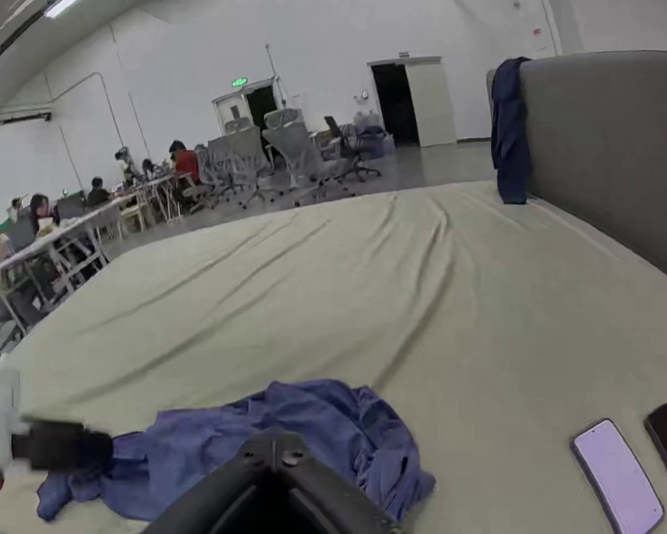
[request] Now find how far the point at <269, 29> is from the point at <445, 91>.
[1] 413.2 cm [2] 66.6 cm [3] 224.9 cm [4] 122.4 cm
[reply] 1
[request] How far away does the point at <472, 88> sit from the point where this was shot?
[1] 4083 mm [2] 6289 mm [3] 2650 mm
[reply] 2
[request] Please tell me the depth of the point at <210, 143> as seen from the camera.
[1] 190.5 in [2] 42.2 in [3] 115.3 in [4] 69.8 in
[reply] 1
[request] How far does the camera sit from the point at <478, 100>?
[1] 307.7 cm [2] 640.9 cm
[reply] 2
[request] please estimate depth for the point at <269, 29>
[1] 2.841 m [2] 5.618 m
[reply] 2
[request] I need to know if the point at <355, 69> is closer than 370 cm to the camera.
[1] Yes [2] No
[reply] 2
